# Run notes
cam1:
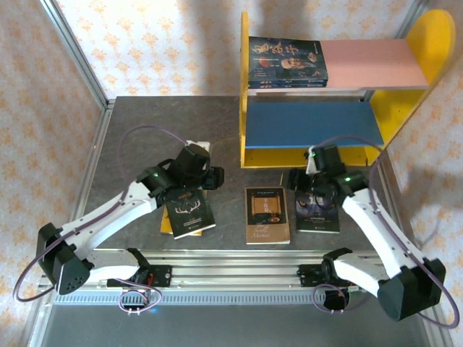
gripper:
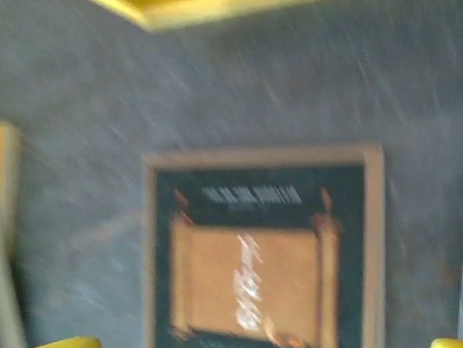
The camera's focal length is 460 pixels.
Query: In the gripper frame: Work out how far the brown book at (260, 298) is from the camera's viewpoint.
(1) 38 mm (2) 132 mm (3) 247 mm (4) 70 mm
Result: 3
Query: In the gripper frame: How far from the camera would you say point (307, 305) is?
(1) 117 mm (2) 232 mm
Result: 2
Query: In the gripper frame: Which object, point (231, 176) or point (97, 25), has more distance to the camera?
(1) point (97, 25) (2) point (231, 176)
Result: 1
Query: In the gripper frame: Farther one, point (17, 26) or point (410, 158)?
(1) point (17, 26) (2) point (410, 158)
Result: 1
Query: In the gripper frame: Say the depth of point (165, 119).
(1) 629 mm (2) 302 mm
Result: 2
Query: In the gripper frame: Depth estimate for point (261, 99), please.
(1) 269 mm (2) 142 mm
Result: 1
